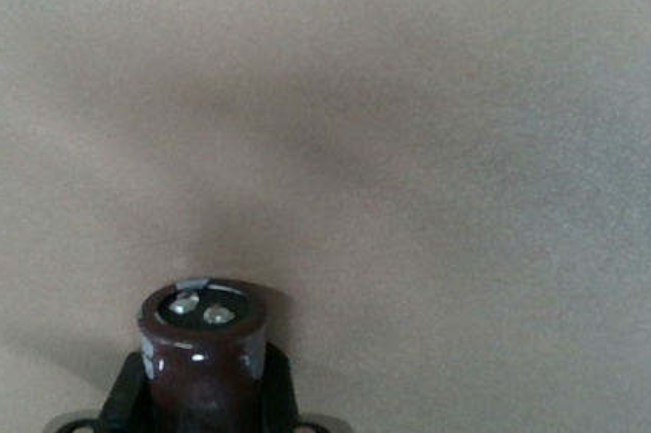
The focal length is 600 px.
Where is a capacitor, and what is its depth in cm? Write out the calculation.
Pixel: (204, 387)
Edges: (153, 412), (262, 412)
Apparent size = 262 − 153 = 109 px
Real size ≈ 2.5 cm
Depth = focal length × real size / apparent size = 600 × 2.5 / 109 = 13.8 cm
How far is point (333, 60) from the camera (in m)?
0.134
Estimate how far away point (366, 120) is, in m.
0.138
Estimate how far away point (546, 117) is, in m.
0.134
